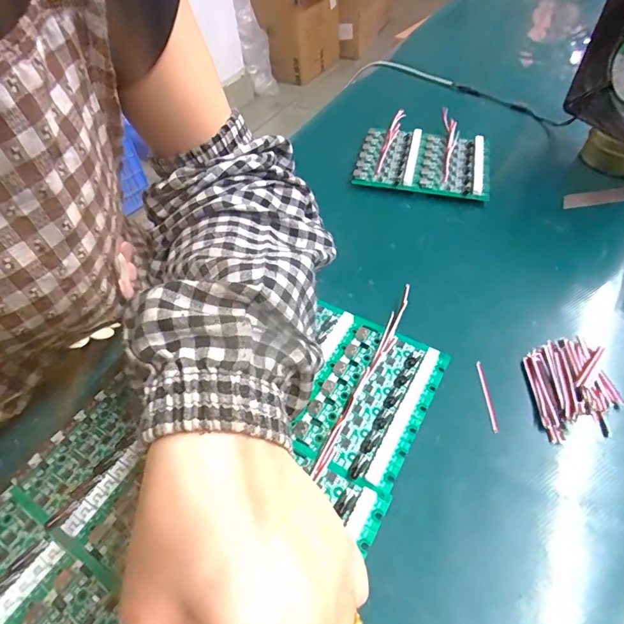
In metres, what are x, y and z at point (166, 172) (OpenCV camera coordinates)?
(-0.097, -0.093, 0.277)

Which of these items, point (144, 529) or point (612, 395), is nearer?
point (144, 529)

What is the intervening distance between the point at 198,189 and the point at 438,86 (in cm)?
40.5

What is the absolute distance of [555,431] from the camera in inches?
9.41

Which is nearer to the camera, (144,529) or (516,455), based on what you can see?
(144,529)

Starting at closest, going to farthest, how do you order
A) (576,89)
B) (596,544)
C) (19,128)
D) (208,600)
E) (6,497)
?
1. (208,600)
2. (19,128)
3. (596,544)
4. (6,497)
5. (576,89)

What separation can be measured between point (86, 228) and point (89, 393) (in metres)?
0.13

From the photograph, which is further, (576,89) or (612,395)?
(576,89)

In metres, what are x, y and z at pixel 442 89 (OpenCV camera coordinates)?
(0.163, -0.278, 0.520)

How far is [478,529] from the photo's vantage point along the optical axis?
0.21 metres

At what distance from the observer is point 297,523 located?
15.7cm

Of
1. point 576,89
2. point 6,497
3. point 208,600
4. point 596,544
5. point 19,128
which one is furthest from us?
point 576,89

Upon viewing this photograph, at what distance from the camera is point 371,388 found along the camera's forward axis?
264mm

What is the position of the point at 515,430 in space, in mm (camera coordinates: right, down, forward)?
(120, 70, 245)

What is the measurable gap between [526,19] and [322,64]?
1.40 metres

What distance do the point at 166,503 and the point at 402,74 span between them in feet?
1.95

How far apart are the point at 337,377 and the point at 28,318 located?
0.17 metres

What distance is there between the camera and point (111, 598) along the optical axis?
19.9 centimetres

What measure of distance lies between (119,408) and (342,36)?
2.53m

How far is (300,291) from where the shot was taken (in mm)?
216

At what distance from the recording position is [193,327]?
17.4 centimetres

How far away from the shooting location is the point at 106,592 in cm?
20.0

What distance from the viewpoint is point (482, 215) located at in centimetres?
38.4
